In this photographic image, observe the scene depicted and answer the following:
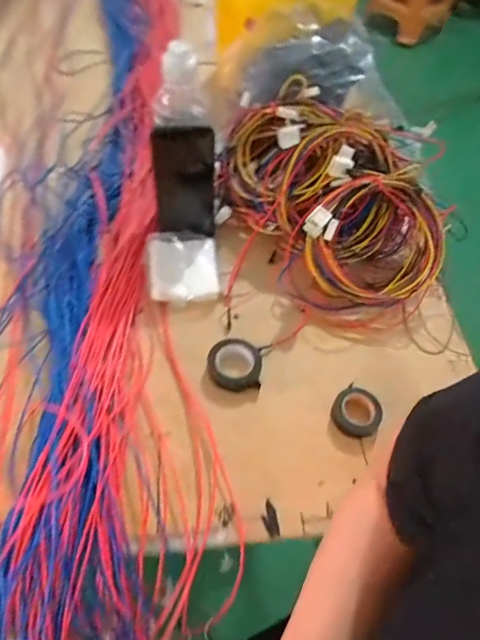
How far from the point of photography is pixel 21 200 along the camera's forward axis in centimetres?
66.3

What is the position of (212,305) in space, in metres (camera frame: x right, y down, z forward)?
(-0.034, -0.019, 0.597)

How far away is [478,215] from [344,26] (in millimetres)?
363

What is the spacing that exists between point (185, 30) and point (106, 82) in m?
0.327

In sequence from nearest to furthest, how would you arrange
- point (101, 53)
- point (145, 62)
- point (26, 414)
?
point (26, 414) < point (101, 53) < point (145, 62)

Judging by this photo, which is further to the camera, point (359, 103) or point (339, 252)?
point (359, 103)

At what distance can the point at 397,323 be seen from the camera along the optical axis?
1.986ft

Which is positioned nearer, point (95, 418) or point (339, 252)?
point (95, 418)

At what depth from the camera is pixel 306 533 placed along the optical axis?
1.522 ft

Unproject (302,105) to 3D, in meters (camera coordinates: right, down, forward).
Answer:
(0.085, -0.291, 0.652)

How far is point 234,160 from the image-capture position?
67.3 centimetres

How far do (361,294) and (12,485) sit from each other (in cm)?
43.7

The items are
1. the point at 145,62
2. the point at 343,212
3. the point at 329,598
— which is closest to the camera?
the point at 329,598

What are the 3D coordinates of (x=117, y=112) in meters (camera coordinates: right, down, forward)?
(-0.195, -0.330, 0.764)

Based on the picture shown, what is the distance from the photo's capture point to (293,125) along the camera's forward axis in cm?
60.8

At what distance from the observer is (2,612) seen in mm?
425

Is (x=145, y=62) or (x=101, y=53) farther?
(x=145, y=62)

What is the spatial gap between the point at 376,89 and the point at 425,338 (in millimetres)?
359

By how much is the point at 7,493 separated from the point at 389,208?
53.6cm

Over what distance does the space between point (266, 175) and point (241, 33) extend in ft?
0.863

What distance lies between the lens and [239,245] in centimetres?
68.9

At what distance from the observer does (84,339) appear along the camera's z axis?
0.555 meters

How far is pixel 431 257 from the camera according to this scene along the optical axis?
58.6 centimetres
